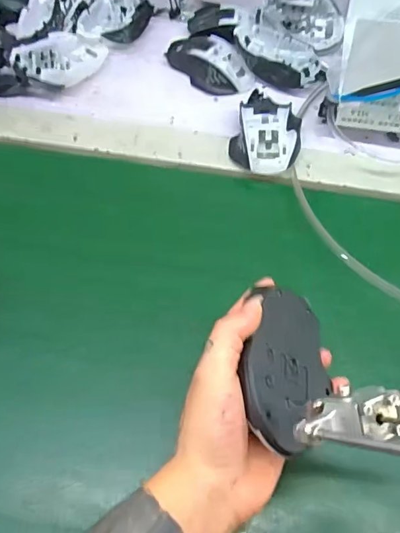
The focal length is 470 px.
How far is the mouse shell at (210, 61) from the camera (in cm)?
58.1
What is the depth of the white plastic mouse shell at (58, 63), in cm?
54.8
